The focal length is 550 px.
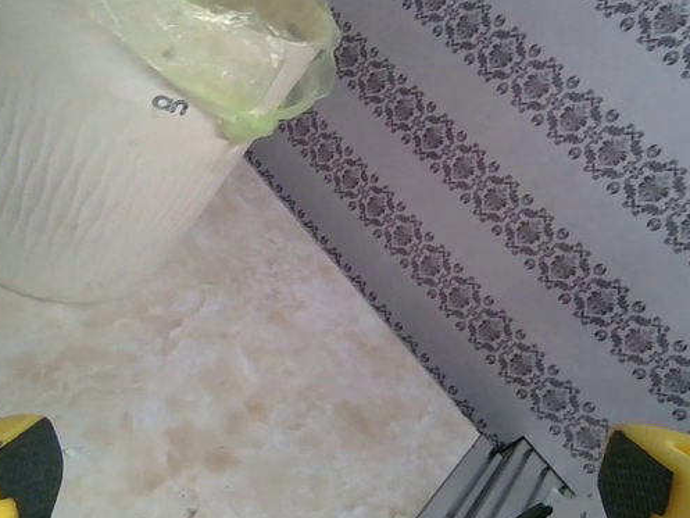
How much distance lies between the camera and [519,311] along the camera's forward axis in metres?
0.722

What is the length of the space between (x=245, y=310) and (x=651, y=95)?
0.504 metres

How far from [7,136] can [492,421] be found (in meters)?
0.671

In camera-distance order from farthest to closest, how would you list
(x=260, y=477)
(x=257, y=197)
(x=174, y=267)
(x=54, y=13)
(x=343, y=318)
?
(x=257, y=197) → (x=343, y=318) → (x=174, y=267) → (x=260, y=477) → (x=54, y=13)

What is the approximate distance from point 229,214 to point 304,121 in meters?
0.232

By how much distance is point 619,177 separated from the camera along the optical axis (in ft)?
2.072

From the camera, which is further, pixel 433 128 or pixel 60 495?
pixel 433 128

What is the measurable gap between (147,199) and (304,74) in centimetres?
14.8

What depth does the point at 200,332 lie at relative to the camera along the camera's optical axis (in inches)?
21.39

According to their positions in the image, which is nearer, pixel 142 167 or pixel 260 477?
pixel 142 167

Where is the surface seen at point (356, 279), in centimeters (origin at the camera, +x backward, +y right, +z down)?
(-85.3, 1.7, 3.2)

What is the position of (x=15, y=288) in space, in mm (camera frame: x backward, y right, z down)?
(-443, -274, 24)

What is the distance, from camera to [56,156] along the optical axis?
1.171ft

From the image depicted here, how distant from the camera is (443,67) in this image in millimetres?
720

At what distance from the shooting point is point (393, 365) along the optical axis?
27.21 inches

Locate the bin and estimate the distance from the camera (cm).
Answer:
(70, 175), 36.7 cm

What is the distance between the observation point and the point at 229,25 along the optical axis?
12.29 inches

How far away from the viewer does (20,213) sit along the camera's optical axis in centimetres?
39.1
